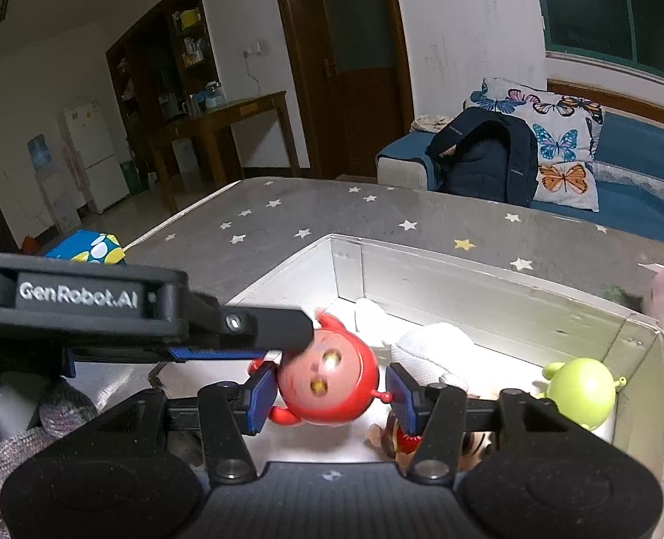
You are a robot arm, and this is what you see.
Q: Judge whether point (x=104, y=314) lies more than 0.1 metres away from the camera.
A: no
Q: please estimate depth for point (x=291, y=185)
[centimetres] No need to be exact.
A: 65 centimetres
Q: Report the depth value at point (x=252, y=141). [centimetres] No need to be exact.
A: 271 centimetres
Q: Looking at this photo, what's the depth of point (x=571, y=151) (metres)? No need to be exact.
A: 1.10 metres
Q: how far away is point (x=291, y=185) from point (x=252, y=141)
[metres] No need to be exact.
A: 2.34 metres
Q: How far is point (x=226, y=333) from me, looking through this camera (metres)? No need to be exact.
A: 0.12 metres
